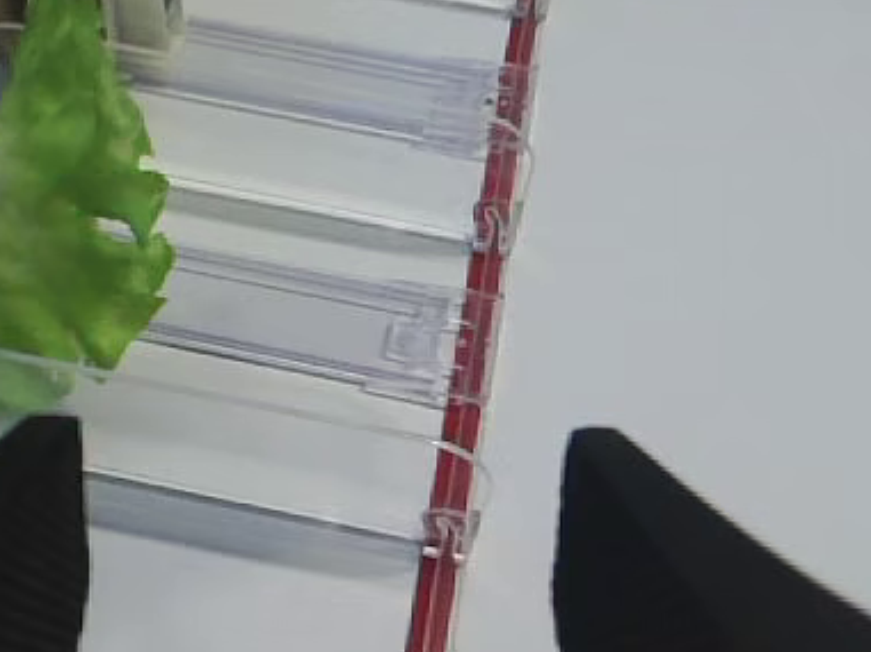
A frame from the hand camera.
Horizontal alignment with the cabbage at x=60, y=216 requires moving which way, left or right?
Left
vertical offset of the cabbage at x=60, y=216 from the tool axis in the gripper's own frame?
2.6 centimeters down
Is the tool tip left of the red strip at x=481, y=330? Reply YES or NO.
YES
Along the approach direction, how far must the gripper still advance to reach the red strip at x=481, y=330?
20.2 centimeters
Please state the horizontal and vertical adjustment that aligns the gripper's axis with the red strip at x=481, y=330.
4.5 centimeters to the right; 8.0 centimeters down
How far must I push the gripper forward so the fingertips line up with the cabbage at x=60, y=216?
15.6 centimeters
